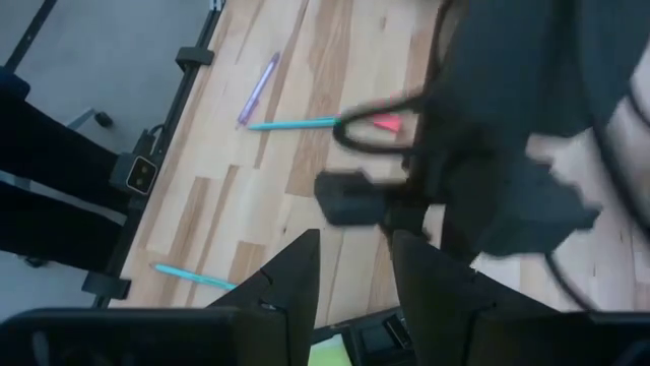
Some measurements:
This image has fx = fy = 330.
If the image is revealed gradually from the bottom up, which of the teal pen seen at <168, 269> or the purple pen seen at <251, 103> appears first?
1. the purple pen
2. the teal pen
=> 2
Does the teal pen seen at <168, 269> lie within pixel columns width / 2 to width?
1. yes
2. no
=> 2
